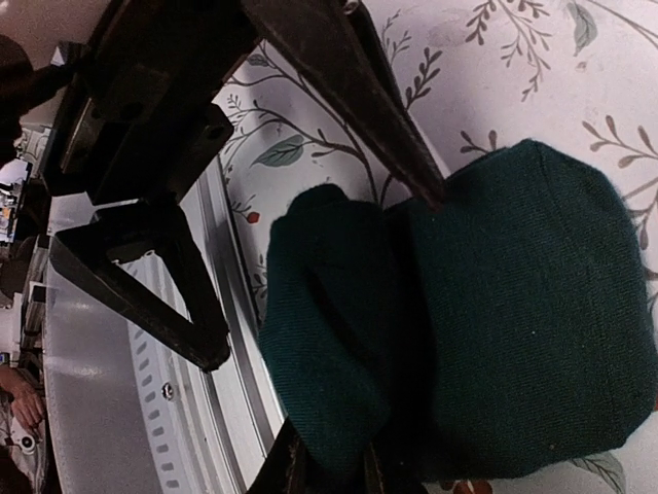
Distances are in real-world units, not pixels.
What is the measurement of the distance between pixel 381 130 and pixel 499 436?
0.08 m

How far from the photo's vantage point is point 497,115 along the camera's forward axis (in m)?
0.10

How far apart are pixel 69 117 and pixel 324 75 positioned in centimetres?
8.8

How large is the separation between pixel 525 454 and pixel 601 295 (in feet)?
0.14

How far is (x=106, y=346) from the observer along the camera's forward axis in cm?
24.2

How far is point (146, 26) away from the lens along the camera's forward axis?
0.213 feet

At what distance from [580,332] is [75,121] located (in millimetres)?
158

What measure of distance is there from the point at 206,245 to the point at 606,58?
195mm

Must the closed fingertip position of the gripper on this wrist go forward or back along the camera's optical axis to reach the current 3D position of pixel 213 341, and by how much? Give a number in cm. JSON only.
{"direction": "forward", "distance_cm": 2.9}

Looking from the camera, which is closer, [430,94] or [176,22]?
[176,22]

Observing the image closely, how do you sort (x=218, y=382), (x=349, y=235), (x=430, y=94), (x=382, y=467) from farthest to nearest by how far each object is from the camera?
(x=218, y=382) > (x=430, y=94) > (x=349, y=235) > (x=382, y=467)

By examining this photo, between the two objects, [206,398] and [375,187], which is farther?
[206,398]

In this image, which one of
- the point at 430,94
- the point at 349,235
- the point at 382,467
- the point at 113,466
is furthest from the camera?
the point at 113,466

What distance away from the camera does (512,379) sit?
0.247 ft

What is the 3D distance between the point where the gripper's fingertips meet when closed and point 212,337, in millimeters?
58

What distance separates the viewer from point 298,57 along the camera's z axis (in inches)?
2.48

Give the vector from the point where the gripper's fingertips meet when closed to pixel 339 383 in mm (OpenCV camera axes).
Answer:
(1, -22, -21)

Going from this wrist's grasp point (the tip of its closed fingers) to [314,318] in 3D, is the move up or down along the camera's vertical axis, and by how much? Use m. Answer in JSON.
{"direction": "up", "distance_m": 0.036}

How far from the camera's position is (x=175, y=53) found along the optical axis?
0.08m

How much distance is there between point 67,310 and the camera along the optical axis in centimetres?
34.4

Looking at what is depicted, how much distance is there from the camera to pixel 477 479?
80mm

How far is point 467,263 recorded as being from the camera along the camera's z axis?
0.09 metres

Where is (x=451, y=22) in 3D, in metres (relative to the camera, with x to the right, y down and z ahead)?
(0.049, -0.090, 0.116)

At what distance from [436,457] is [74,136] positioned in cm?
14.9

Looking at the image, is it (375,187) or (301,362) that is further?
(375,187)

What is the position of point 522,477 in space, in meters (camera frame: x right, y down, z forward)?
(0.054, 0.065, 0.073)

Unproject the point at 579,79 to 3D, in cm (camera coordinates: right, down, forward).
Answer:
(8.0, -5.3, 8.5)
